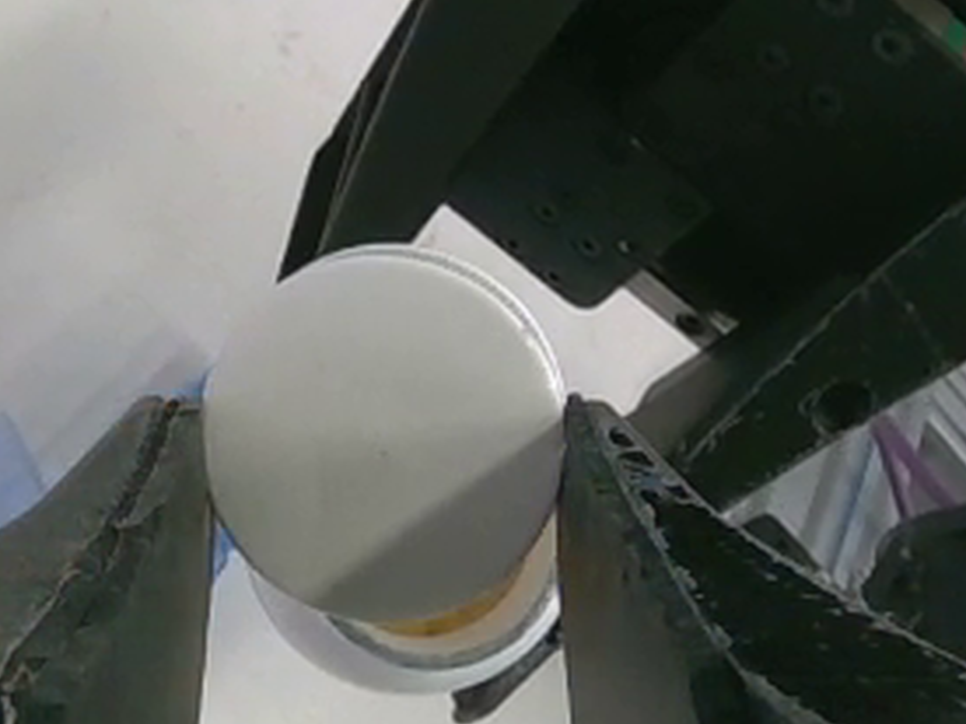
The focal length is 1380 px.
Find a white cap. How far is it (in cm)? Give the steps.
Location: (383, 396)
Edge pixels: (383, 250), (383, 620)
Apparent span = 620 - 250 = 370 px
Real span ≈ 3.9 cm
Distance = focal length * real span / apparent span = 1380 * 3.9 / 370 = 14.5 cm
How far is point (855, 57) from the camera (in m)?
0.191
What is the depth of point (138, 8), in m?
0.483
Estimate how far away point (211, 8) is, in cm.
50.7
